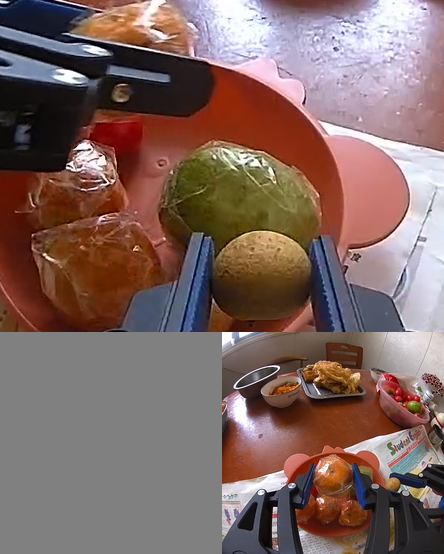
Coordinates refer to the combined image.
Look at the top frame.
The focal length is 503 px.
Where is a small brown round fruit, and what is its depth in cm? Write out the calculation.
Position in the image: (263, 276)
Opposite edges: (261, 230), (261, 321)
Size in the image = 321 − 230 = 91 px
True size ≈ 2.1 cm
Distance from the camera = focal length × true size ÷ size in the image = 503 × 2.1 ÷ 91 = 11.6 cm
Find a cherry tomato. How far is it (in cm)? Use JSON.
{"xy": [116, 134], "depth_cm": 20.7}
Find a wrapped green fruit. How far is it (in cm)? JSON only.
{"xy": [239, 194], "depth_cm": 15.6}
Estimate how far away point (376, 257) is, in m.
0.178
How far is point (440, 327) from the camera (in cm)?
15.5
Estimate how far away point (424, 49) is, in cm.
25.9
